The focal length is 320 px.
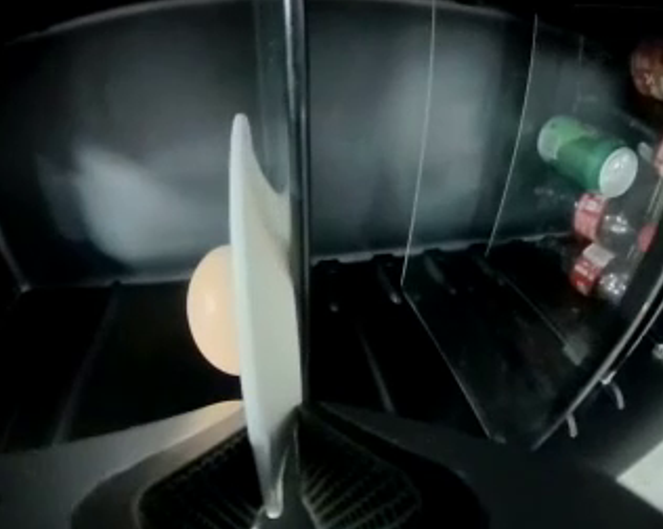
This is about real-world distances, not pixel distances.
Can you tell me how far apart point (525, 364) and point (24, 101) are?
533 millimetres

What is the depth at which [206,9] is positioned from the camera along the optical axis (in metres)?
0.206

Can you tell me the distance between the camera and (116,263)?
1.022 ft

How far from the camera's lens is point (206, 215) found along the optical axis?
1.009ft

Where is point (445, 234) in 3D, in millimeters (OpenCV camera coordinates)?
(147, -38, 405)

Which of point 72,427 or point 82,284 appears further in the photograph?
point 82,284

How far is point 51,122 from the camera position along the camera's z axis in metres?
0.215

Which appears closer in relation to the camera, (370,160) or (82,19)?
(82,19)

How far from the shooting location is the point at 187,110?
0.248 metres

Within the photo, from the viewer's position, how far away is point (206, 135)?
0.265 meters

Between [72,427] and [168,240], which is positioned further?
[168,240]

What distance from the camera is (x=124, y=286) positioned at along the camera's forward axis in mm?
315

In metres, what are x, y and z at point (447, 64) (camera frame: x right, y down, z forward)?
(0.124, -0.200, 0.289)

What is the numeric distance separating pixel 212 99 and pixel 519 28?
333 millimetres

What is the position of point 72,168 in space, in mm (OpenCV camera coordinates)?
(-253, -94, 245)

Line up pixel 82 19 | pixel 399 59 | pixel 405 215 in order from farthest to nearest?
pixel 405 215 > pixel 399 59 > pixel 82 19

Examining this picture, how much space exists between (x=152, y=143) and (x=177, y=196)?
0.189 ft

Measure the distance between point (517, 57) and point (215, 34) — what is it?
12.45 inches

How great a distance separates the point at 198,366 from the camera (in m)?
0.254

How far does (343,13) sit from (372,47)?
41 mm

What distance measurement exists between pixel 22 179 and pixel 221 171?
0.719 feet

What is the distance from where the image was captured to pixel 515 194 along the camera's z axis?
1.296ft

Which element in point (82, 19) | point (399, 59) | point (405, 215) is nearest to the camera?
point (82, 19)
